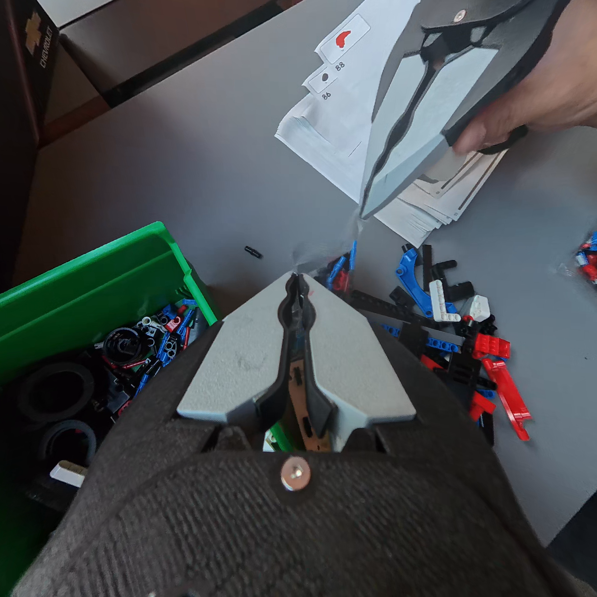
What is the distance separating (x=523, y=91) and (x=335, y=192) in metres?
0.146

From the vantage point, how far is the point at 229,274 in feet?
0.789

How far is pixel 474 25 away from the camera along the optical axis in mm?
134

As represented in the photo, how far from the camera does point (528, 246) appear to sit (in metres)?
0.261

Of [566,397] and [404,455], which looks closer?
[404,455]

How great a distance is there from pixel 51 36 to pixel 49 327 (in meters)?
0.316

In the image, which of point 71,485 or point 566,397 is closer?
point 71,485

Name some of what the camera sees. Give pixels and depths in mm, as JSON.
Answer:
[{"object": "single short black pin", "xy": [253, 252], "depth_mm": 240}, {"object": "grey table", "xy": [168, 168], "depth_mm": 252}, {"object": "green bin", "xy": [97, 274], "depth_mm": 145}]

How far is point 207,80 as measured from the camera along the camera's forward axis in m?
0.269

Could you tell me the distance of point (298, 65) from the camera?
277 millimetres

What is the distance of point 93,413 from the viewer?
8.06 inches

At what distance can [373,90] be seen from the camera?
0.270 metres

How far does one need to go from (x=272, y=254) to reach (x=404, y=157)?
13.6 centimetres

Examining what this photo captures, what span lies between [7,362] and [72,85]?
0.282m

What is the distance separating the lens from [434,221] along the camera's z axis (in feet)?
0.827

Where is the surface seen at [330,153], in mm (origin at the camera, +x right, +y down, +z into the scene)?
(34, -153, 263)

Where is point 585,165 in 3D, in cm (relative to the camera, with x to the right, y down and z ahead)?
(32.0, -14.8, 27.9)

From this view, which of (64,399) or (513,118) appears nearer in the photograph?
(513,118)
